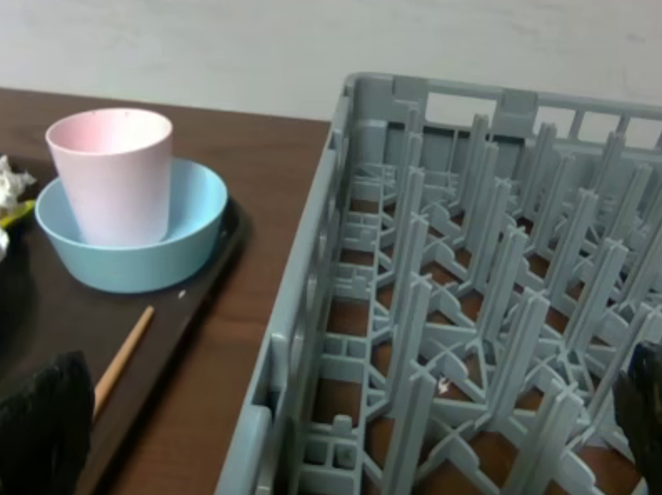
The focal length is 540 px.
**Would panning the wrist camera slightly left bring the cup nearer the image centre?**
yes

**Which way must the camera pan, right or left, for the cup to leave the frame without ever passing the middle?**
right

